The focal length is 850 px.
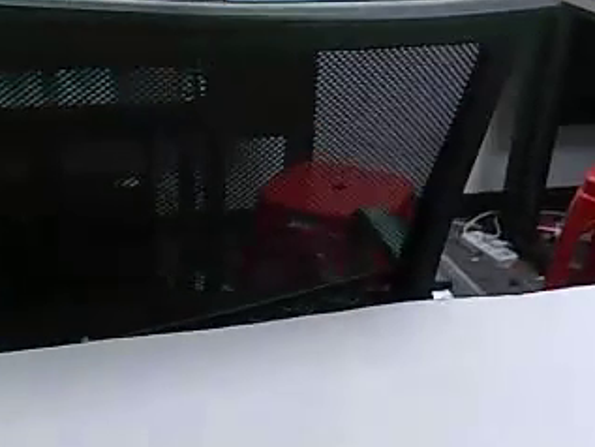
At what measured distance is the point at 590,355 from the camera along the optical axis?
19.89 inches

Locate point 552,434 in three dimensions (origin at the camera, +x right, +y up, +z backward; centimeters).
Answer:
(13.6, -11.2, -44.1)

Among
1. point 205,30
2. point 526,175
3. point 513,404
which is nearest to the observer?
point 513,404

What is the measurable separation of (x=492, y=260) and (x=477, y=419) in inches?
74.51

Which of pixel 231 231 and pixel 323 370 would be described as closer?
pixel 323 370

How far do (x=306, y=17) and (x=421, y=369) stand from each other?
26.9cm

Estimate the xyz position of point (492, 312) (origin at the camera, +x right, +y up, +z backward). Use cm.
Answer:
(12.8, -5.9, -55.3)

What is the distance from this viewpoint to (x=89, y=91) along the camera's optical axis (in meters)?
0.632

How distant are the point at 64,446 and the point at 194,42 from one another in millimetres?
300

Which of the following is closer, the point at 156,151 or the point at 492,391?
the point at 492,391

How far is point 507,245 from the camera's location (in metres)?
2.374

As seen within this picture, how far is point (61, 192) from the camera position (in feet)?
2.185

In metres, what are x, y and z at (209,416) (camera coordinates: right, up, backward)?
(-0.050, -0.109, -0.472)

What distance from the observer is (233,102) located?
657 millimetres

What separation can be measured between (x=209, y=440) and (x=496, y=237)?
81.33 inches

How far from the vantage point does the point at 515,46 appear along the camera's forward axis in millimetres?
682

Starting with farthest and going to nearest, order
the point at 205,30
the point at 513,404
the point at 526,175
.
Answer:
the point at 526,175, the point at 205,30, the point at 513,404

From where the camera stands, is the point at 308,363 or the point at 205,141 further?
the point at 205,141

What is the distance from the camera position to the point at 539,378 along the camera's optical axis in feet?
1.596

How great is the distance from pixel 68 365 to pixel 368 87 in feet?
1.032

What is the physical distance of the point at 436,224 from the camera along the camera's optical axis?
0.765m

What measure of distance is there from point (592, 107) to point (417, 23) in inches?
72.94

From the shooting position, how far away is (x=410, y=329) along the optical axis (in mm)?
540
